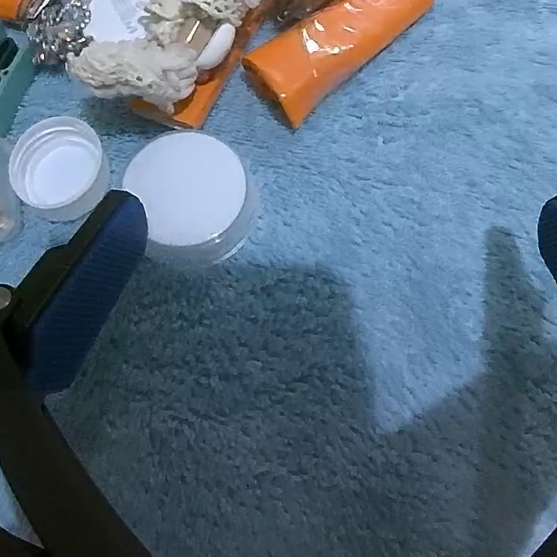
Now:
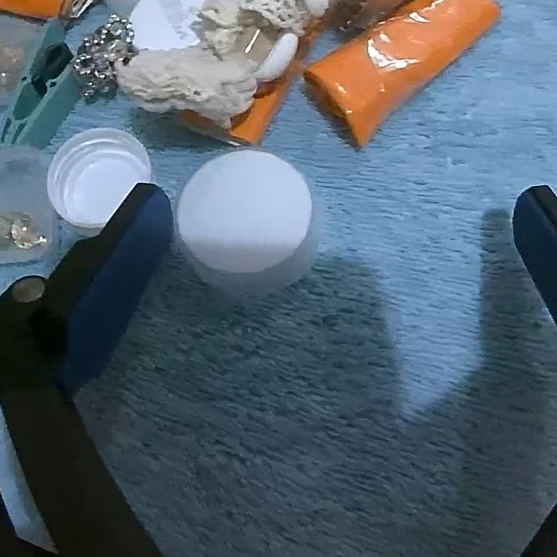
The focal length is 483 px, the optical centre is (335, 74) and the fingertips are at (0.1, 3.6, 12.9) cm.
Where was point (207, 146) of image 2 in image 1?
[153, 130]
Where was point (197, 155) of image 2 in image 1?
[145, 139]
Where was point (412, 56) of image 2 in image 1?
[344, 42]
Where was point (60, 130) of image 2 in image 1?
[18, 117]
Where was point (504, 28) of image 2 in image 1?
[437, 15]
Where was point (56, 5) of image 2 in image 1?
[15, 6]
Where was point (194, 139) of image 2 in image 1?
[142, 124]
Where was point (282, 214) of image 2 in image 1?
[218, 191]
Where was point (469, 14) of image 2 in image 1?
[401, 2]
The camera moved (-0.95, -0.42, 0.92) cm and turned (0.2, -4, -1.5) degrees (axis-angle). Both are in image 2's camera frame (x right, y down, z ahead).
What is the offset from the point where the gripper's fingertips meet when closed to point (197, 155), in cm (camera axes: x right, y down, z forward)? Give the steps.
In image 1: (145, 139)
Lens distortion: large, but it has little effect on this depth
Without the rotation = (145, 139) rotated by (-0.2, 4, 1.5) degrees = (181, 135)
Disparity in y = 135 - 155 = -20 px
Pixels from centre = 135 - 74 = 61 px
Depth = (focal length × move down - pixels from centre × move ahead) / disparity = (483 × (-0.42) - 61 × 0.92) / (-20) = (-202.86 - 56.12) / (-20) = -258.98 / (-20) = 12.9 cm
Right of the camera = (x - centre x) × depth / focal length = (197 - 335) × 12.9 / 483 = -3.7 cm
Down from the camera = (y - centre y) × depth / focal length = (155 - 74) × 12.9 / 483 = 2.2 cm
From the fingertips = (right, down, depth) - fingertips = (-3.7, 2.2, 12.9) - (0.1, 3.6, 12.9) = (-3.8, -1.4, 0.0) cm
Would the fingertips close on that exact spot? maybe
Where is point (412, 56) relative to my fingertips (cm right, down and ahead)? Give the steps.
In image 1: (344, 42)
Lens distortion: small
Without the rotation = (344, 42) rotated by (-0.2, 4, 1.5) degrees = (379, 44)
Disparity in x = 379 - 412 = -33 px
Pixels from centre = 379 - 335 = 44 px
Depth = (focal length × move right - pixels from centre × move ahead) / disparity = (483 × (-0.95) - 44 × 0.92) / (-33) = (-458.85 - 40.48) / (-33) = -499.33 / (-33) = 15.1 cm
Right of the camera = (x - centre x) × depth / focal length = (412 - 335) × 15.1 / 483 = 2.4 cm
Down from the camera = (y - centre y) × depth / focal length = (56 - 74) × 15.1 / 483 = -0.6 cm
From the fingertips = (right, down, depth) - fingertips = (2.4, -0.6, 15.1) - (0.1, 3.6, 12.9) = (2.3, -4.2, 2.2) cm
Would the fingertips close on that exact spot? no
